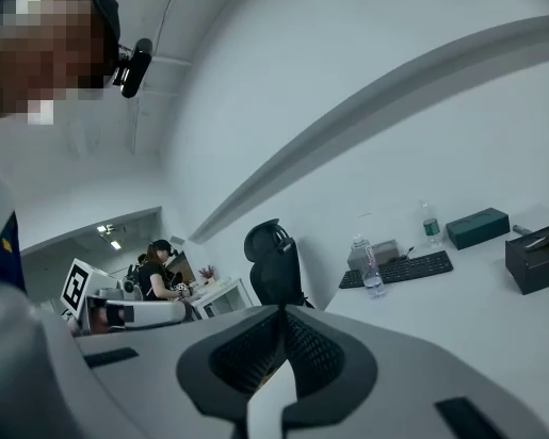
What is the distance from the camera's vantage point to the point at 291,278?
2.981ft

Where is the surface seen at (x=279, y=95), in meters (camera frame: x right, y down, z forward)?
(0.020, -0.655, 0.734)

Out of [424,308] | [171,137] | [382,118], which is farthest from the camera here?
[171,137]

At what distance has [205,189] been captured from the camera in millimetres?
1476

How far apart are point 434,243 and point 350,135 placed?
633 mm

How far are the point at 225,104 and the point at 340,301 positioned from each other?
4.542ft

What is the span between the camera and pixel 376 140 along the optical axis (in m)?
0.624

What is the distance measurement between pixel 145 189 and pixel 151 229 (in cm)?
263.7

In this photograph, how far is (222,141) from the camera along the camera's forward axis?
44.73 inches

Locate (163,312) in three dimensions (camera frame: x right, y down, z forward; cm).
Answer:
(-11.6, 9.5, 13.4)

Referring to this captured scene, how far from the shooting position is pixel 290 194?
1033 mm

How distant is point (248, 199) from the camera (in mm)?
1314

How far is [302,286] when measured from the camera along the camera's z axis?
1.150 metres

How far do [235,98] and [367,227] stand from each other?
1.159m

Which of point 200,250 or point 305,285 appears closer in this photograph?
point 305,285

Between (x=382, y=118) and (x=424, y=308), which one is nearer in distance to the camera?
(x=424, y=308)

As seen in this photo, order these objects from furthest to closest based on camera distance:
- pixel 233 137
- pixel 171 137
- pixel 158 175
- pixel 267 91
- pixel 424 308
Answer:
1. pixel 158 175
2. pixel 171 137
3. pixel 233 137
4. pixel 267 91
5. pixel 424 308

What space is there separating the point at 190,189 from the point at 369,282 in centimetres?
187.0

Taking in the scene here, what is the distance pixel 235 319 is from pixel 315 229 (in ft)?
3.057

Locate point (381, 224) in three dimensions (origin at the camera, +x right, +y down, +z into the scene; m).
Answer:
(0.529, 0.020, 0.704)

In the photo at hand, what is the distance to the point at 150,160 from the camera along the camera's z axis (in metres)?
2.253

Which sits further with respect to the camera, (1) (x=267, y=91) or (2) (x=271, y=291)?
(1) (x=267, y=91)

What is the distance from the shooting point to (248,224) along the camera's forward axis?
140.4 centimetres
